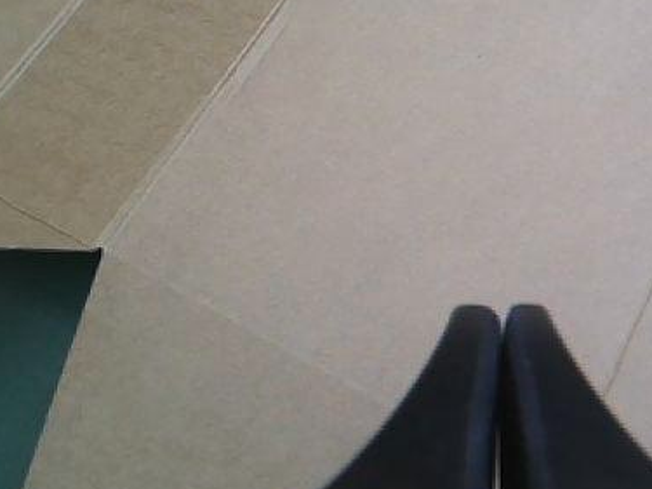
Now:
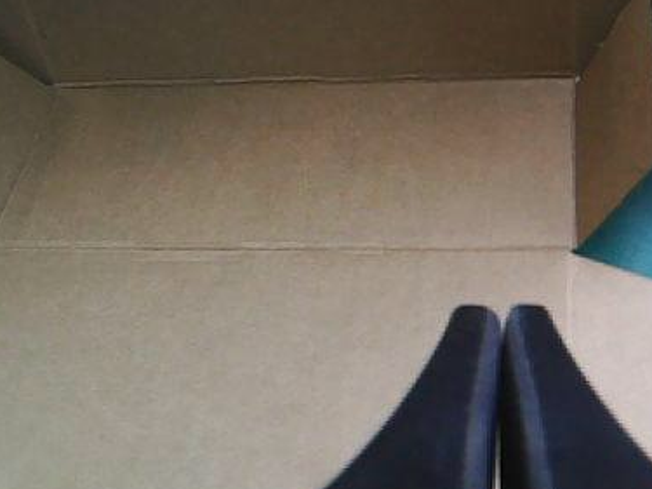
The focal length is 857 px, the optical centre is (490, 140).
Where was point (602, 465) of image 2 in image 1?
on the gripper
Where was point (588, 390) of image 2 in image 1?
on the gripper
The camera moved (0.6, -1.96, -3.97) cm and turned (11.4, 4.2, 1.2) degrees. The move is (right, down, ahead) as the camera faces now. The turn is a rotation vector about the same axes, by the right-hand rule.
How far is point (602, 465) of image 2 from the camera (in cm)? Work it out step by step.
Match in image 1: it moves with the camera, so can't triangulate
Depth by eye ~ 8.0 cm
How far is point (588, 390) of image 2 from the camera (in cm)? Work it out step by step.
Match in image 1: it moves with the camera, so can't triangulate
Depth by eye ~ 9.6 cm
